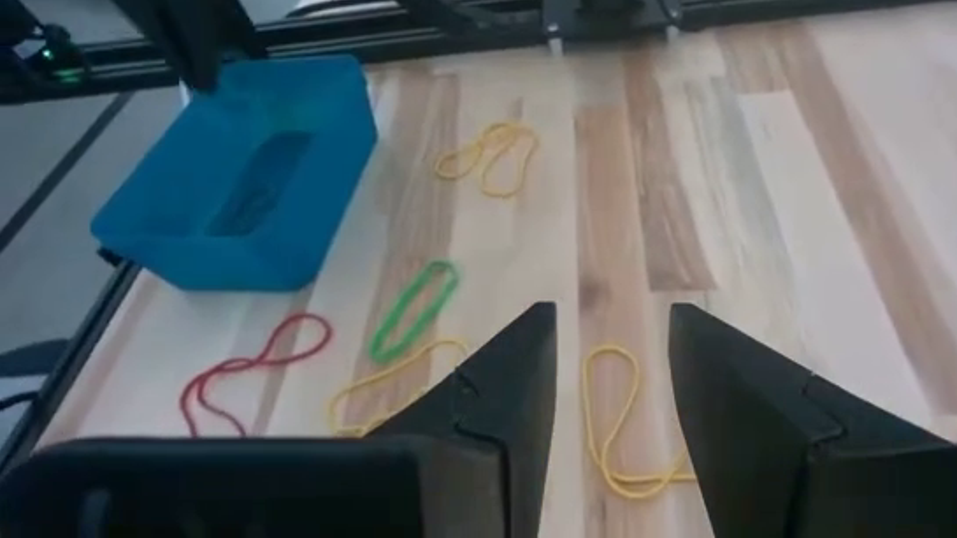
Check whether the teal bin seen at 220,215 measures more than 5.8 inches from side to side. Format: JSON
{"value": true}
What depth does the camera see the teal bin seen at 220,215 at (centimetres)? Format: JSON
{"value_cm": 43.4}
